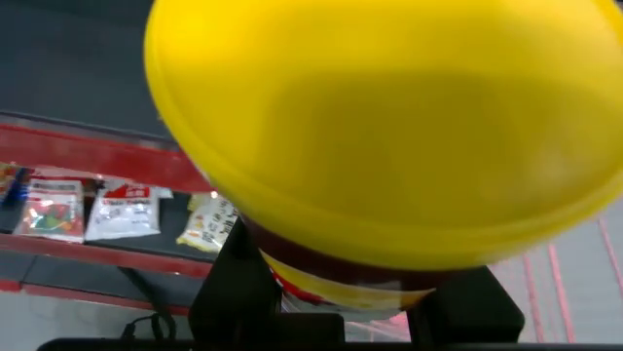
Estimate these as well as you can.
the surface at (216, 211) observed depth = 65 cm
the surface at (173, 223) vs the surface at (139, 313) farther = the surface at (139, 313)
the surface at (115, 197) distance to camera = 64 cm
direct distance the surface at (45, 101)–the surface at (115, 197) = 41 cm
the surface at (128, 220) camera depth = 63 cm
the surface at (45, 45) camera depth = 31 cm
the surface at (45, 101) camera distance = 28 cm
